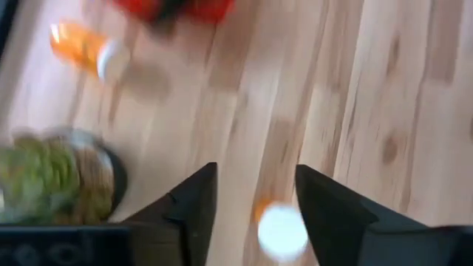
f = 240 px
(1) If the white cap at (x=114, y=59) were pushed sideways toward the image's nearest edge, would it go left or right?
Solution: left
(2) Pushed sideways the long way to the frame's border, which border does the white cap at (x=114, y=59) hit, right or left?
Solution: right
